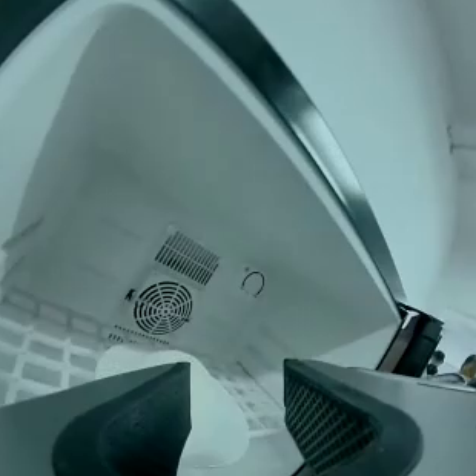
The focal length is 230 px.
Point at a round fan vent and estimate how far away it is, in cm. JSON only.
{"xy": [158, 310], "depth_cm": 28.8}
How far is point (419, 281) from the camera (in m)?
1.48
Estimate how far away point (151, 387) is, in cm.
6.6
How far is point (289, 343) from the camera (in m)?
0.34
